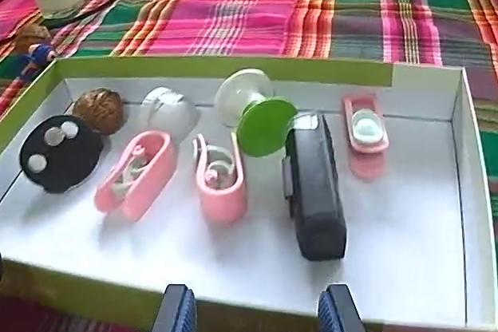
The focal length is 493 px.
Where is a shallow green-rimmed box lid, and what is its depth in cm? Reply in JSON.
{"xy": [483, 233], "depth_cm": 16.7}
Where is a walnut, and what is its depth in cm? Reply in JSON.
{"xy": [101, 109], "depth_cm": 26.4}
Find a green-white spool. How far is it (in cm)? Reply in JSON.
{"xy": [256, 113], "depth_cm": 23.1}
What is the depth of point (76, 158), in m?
0.245
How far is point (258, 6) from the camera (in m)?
0.381
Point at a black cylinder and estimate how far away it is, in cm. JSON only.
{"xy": [316, 193], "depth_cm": 19.4}
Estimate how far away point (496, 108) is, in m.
0.261
